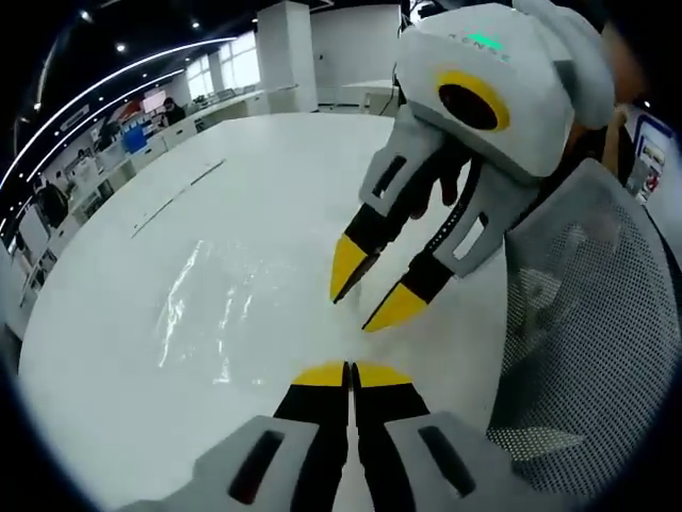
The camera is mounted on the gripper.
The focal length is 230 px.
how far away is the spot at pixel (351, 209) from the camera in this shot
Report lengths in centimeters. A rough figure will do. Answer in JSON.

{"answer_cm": 29}

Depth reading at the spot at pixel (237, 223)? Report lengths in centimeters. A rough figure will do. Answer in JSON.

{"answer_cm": 29}

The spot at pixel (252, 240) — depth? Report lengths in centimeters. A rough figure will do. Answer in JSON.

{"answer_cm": 26}

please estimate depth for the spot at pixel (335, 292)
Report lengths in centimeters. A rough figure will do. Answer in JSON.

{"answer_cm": 17}

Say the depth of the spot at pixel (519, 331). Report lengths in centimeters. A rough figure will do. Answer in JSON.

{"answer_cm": 16}

